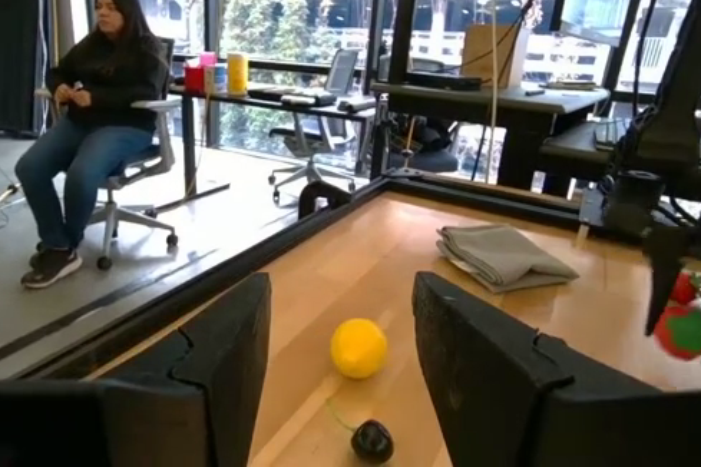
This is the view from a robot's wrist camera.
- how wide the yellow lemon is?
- I'd put it at 4.2 centimetres.
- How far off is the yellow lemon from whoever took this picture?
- The yellow lemon sits about 34.9 centimetres away.
